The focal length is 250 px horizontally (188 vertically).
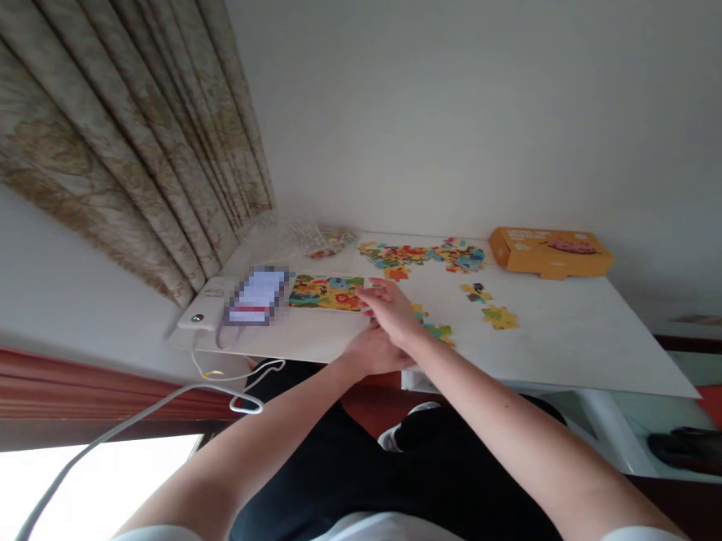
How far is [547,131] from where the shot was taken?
77.6 cm

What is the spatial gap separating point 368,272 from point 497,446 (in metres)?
0.425

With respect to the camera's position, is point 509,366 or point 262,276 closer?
point 509,366

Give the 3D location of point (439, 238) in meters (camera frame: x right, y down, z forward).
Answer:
(0.216, -0.116, 0.704)

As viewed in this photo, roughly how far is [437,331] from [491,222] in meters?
0.500

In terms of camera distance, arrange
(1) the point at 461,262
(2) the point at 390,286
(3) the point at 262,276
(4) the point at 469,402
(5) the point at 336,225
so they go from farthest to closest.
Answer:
(5) the point at 336,225 → (1) the point at 461,262 → (3) the point at 262,276 → (2) the point at 390,286 → (4) the point at 469,402

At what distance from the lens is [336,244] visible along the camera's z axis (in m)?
0.629

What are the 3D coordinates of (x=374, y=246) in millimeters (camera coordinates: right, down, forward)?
(35, -84, 656)

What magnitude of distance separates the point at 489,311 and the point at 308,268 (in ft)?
1.364

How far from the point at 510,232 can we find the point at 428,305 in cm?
34.2

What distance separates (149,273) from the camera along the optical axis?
0.414 meters

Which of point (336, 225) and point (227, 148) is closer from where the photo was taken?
point (227, 148)

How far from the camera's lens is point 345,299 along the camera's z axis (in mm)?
525

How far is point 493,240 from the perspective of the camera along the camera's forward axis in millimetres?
671

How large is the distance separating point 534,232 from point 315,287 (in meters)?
0.576

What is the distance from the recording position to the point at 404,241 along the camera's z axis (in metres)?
0.682

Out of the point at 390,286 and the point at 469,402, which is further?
the point at 390,286

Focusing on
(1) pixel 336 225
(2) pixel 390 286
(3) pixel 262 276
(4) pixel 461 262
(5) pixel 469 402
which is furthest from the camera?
(1) pixel 336 225

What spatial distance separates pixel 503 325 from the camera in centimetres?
50.7

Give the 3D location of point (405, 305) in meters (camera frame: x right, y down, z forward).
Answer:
(0.067, 0.071, 0.383)

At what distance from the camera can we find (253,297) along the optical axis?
0.491 metres

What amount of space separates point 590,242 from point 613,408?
1.820ft

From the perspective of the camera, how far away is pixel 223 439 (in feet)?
0.968
